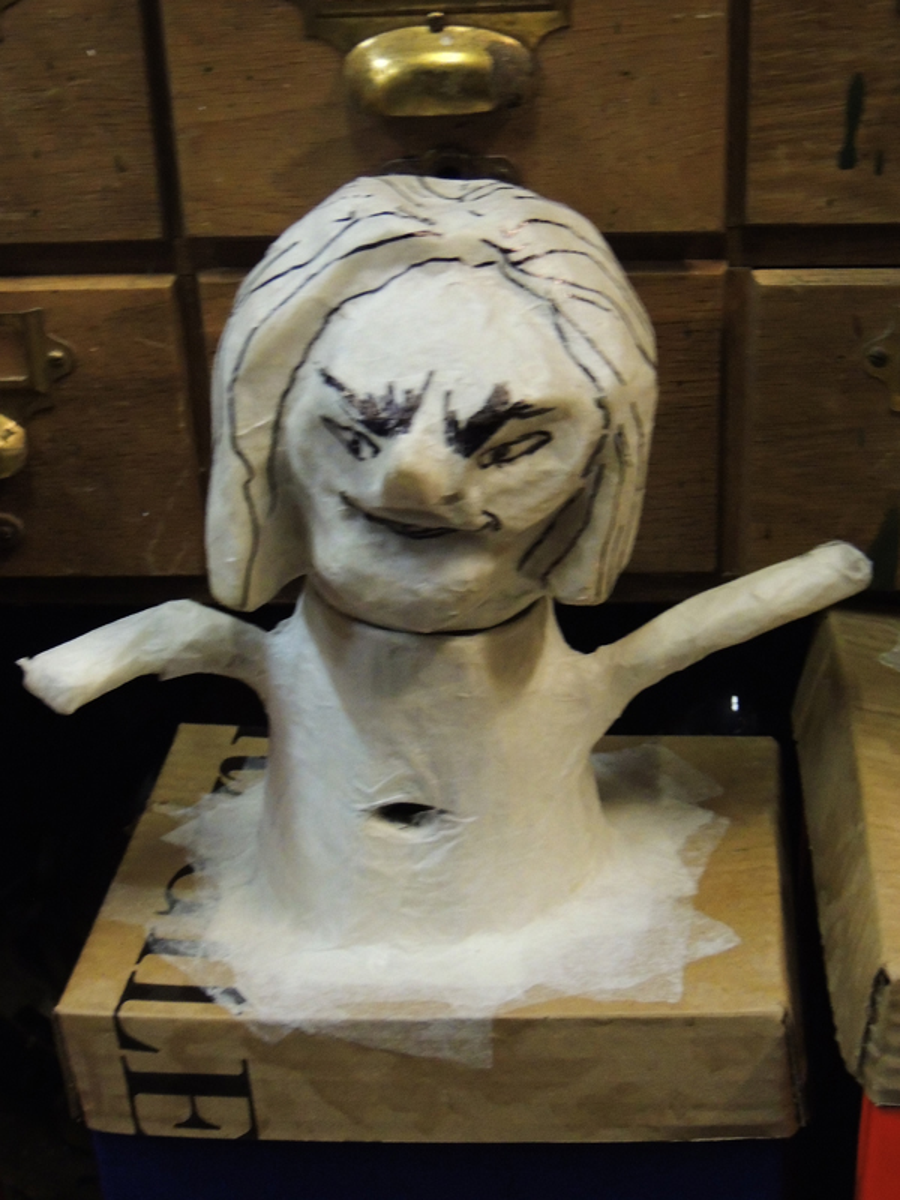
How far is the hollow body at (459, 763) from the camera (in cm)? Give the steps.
Edge pixels: (267, 712), (619, 714)
True span ≈ 9.4 cm
Span in the image = √((619 - 267)² + (714 - 712)²) = 352 px
Focal length ≈ 1900 px
Depth = focal length × true span / span in the image = 1900 × 9.4 / 352 = 50.7 cm
